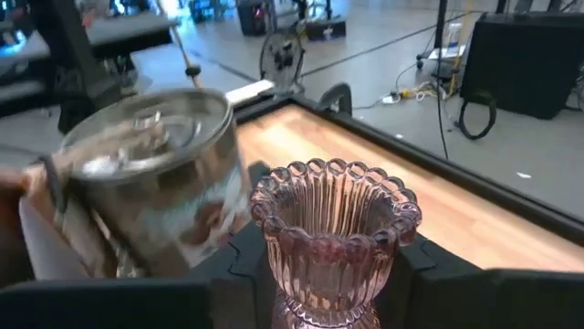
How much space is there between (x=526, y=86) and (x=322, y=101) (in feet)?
7.126

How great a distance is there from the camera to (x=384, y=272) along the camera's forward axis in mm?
74

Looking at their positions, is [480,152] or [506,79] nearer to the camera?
[480,152]

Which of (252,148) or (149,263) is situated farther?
(252,148)

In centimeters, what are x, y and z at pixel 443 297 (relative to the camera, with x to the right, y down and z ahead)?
(2.8, 2.3, 5.3)

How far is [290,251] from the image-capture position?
0.231 ft

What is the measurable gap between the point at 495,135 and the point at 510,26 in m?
0.723

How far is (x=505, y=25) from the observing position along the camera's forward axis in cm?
194.5

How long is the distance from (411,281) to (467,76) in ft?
8.750

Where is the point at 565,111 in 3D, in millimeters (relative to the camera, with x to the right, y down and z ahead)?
(1951, -400, 2076)

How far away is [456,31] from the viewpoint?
3099 millimetres

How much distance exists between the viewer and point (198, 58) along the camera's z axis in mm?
4359

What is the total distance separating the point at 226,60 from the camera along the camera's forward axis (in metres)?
4.083

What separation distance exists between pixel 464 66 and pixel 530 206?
2.707 m

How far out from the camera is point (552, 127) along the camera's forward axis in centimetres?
193.9

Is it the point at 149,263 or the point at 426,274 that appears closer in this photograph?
the point at 426,274

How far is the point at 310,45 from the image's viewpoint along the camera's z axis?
432.8cm

